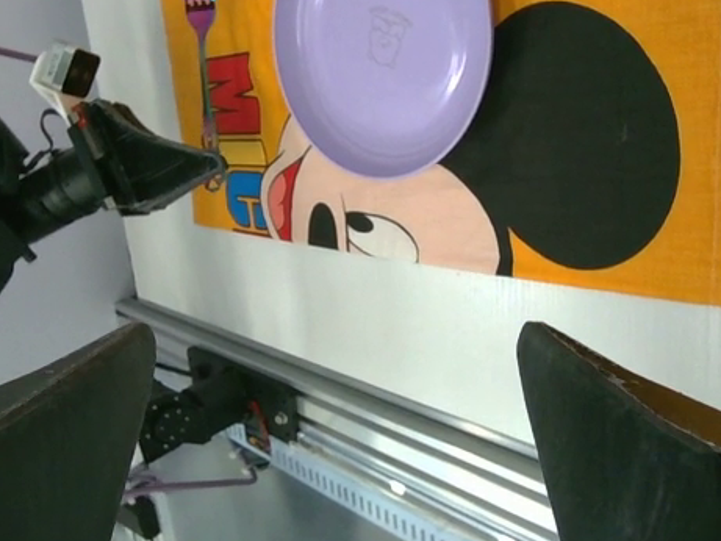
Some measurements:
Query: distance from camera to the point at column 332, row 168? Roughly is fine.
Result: 52 centimeters
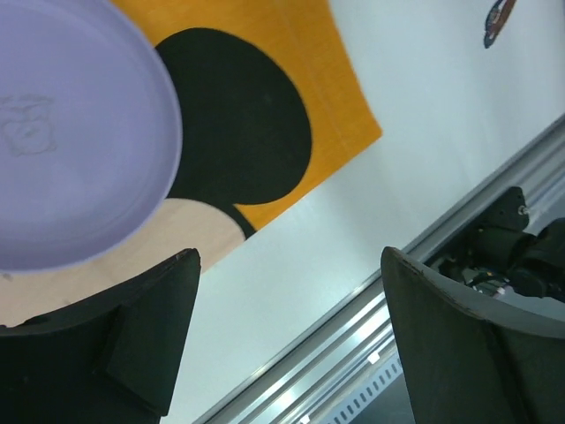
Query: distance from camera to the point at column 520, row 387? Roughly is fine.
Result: 6 centimeters
